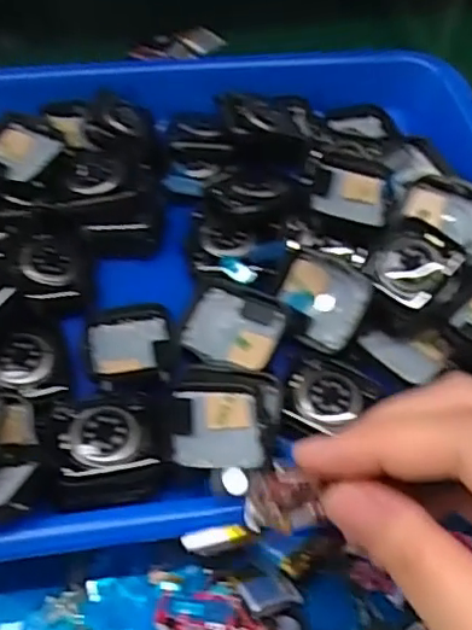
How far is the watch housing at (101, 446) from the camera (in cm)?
25.4
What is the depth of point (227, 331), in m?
0.286
